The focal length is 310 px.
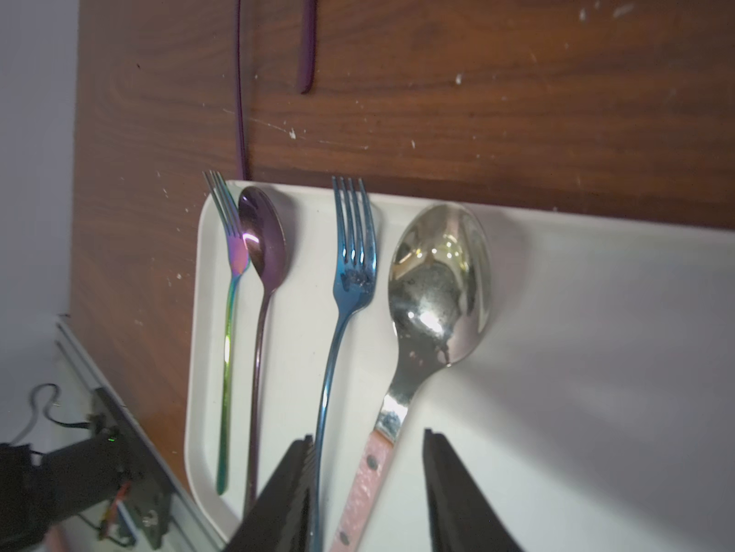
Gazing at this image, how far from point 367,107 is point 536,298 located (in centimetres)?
10.8

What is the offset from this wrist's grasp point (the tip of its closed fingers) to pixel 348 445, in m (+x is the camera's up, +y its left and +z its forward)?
(-0.031, 0.007, 0.065)

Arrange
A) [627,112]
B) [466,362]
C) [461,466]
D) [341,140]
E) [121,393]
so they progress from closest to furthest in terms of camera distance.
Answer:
[461,466]
[627,112]
[466,362]
[341,140]
[121,393]

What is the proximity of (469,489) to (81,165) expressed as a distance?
2.019ft

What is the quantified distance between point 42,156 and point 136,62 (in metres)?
0.288

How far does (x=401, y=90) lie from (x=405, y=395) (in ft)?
0.410

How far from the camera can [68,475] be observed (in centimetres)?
29.5

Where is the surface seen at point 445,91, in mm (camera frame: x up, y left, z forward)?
(70, -31, 127)

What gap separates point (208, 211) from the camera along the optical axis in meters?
0.211

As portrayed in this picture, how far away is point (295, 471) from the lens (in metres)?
0.082

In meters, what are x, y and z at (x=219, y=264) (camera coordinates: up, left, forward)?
(0.008, 0.108, 0.221)

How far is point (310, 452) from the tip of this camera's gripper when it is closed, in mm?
15

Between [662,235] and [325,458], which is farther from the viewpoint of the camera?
[325,458]

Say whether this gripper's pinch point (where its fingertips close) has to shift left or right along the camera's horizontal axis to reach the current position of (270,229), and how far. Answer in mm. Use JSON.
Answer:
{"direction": "left", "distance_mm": 50}

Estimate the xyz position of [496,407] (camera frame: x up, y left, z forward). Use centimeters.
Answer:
(-4.7, -4.9, 11.9)

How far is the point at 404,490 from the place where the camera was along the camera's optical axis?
14.2cm

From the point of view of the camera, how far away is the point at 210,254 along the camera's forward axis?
22.0cm

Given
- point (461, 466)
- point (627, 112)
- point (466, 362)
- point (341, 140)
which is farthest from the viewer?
point (341, 140)

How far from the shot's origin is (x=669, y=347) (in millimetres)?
92

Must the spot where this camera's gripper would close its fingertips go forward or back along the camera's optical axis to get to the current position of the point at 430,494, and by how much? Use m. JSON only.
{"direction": "back", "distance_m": 0.024}

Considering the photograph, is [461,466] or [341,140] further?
[341,140]

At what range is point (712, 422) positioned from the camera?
8.7 centimetres

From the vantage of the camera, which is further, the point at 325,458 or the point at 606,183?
the point at 325,458

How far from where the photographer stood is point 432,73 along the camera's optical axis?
0.130 m

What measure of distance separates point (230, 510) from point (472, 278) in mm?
249

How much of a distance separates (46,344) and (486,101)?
703 mm

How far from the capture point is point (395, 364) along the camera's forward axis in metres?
0.143
